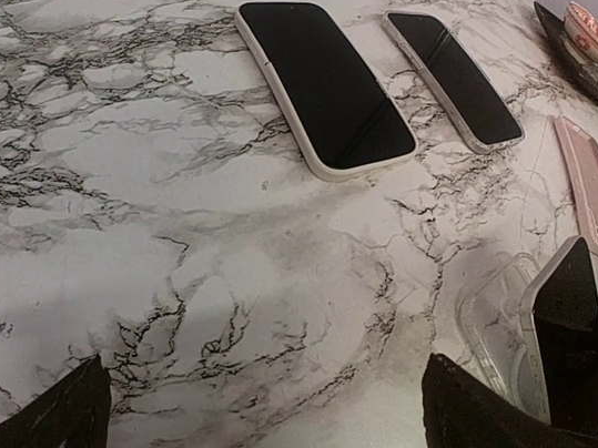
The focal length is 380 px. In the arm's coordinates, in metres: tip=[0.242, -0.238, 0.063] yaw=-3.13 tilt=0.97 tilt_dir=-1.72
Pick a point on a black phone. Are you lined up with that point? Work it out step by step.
Black phone: pixel (559, 314)
Spot straight below the gripper: (236, 384)
Error right in the picture ≈ 0.139 m
Error up in the picture ≈ 0.012 m
Picture right, in the arm's axes = (cos(yaw), sin(yaw)) = (cos(-3.13), sin(-3.13)) = (-1.000, -0.012)
Picture up, in the arm's axes = (-sin(yaw), cos(yaw)) = (0.012, -1.000)
Move = error right * picture right + error up * picture up = 0.139 * (-1.000, -0.012) + 0.012 * (0.012, -1.000) = (-0.139, -0.014) m
Goal = tip + move = (0.242, -0.238) + (-0.139, -0.014) = (0.103, -0.252) m
Length of the move = sqrt((-0.139)^2 + (-0.014)^2) = 0.140 m
Lined up (within 0.02 m)? 0.140 >= 0.02, so no
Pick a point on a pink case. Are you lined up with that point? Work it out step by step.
Pink case: pixel (589, 175)
Spot straight below the gripper: (236, 384)
Error right in the picture ≈ 0.337 m
Error up in the picture ≈ 0.142 m
Picture right, in the arm's axes = (cos(yaw), sin(yaw)) = (cos(-3.13), sin(-3.13)) = (-1.000, -0.012)
Picture up, in the arm's axes = (-sin(yaw), cos(yaw)) = (0.012, -1.000)
Move = error right * picture right + error up * picture up = 0.337 * (-1.000, -0.012) + 0.142 * (0.012, -1.000) = (-0.335, -0.146) m
Goal = tip + move = (0.242, -0.238) + (-0.335, -0.146) = (-0.093, -0.384) m
Length of the move = sqrt((-0.335)^2 + (-0.146)^2) = 0.365 m
Lined up (within 0.02 m)? 0.365 >= 0.02, so no
